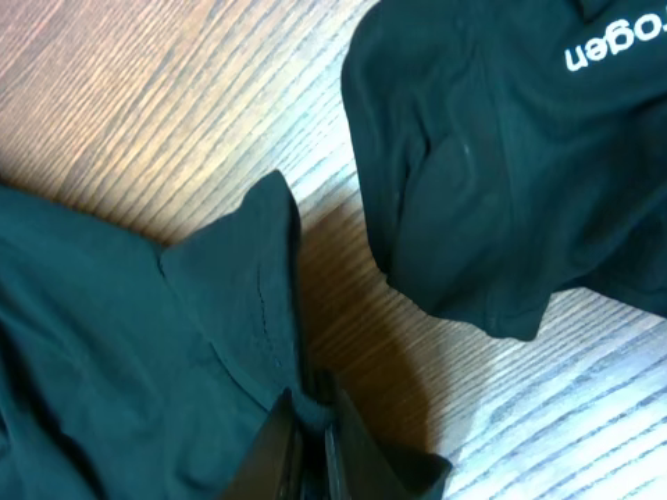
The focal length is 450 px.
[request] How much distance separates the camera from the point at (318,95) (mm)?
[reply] 254 mm
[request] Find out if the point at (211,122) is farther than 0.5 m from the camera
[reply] no
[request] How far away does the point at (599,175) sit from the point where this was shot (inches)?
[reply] 7.6 in
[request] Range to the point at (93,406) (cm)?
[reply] 32.7 cm
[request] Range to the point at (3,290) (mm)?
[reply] 342 mm
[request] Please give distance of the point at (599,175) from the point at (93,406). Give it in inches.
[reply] 13.9 in
